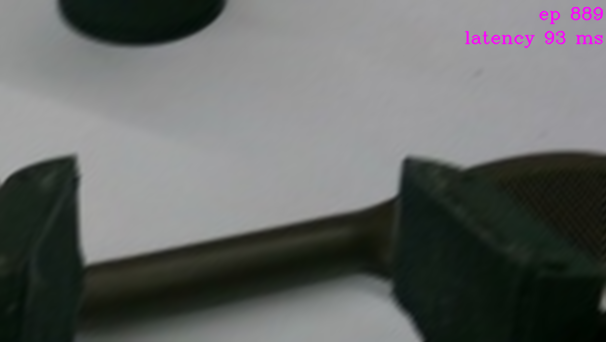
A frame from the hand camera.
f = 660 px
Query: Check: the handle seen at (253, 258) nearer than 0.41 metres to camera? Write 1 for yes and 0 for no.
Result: 1
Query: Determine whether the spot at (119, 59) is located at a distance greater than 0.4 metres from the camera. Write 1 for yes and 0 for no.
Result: 0
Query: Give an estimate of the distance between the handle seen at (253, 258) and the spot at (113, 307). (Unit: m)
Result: 0.042 metres
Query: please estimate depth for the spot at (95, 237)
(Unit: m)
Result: 0.211 metres
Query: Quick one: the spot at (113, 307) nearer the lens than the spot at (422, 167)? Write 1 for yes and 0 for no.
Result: 0
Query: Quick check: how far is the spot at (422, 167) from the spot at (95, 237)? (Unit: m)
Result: 0.143 metres
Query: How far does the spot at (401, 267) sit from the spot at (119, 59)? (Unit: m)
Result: 0.212 metres
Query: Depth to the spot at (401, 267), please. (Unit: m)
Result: 0.102 metres
